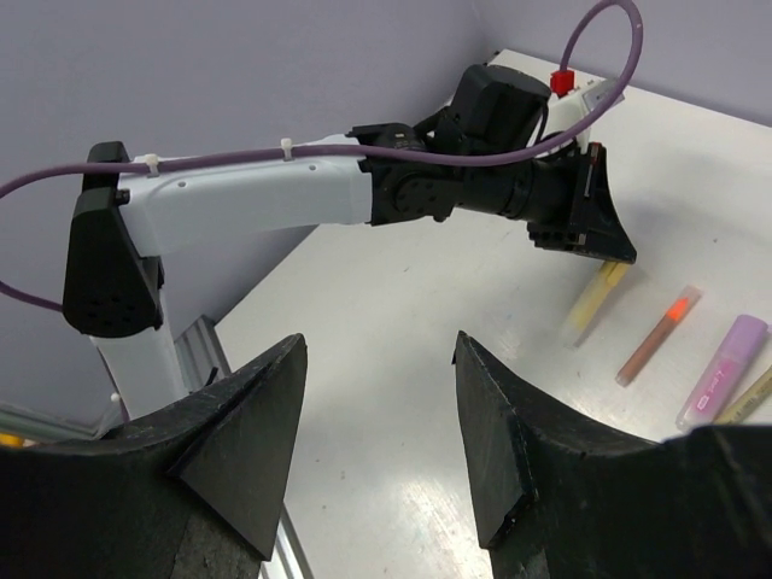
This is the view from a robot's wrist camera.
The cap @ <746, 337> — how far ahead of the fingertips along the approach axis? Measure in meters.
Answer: 0.150 m
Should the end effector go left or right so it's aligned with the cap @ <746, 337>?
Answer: right
